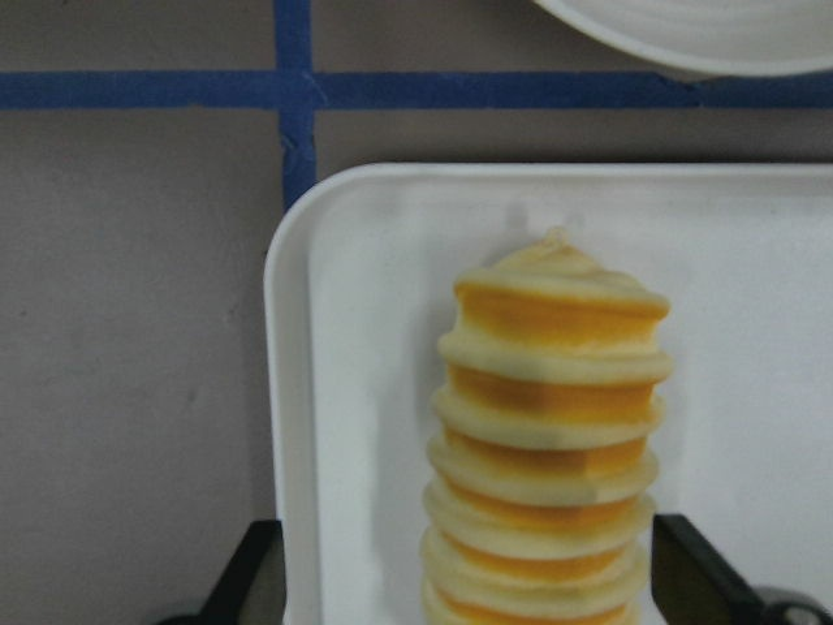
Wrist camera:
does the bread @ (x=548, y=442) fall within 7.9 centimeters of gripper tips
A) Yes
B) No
A
